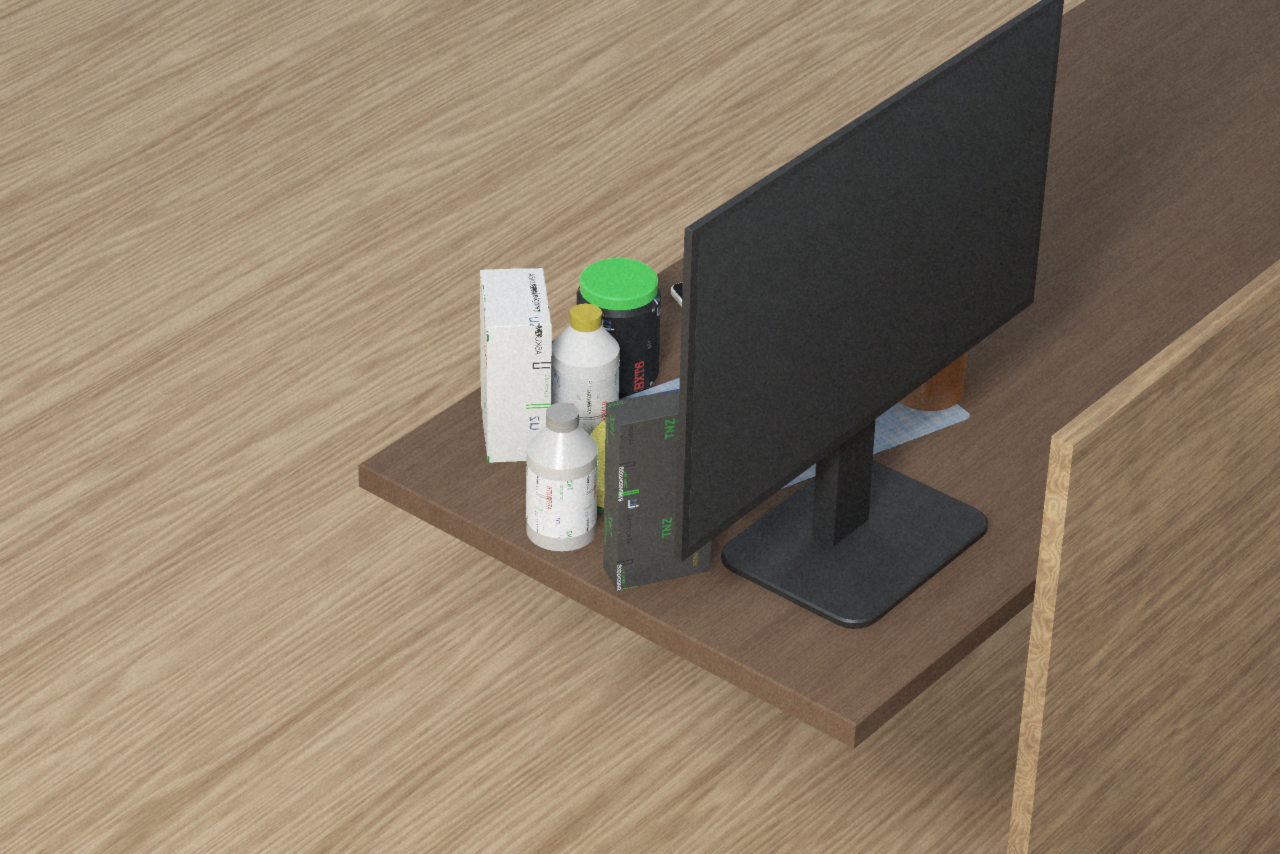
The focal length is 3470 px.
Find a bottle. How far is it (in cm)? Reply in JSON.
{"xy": [585, 366], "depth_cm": 328.0}
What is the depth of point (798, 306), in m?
2.95
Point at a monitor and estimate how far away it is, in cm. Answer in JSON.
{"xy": [859, 324], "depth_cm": 305.0}
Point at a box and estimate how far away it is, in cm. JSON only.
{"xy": [514, 359], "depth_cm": 324.5}
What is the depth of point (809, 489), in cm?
326.7
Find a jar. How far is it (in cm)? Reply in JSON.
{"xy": [627, 316], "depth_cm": 334.8}
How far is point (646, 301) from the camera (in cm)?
335.3
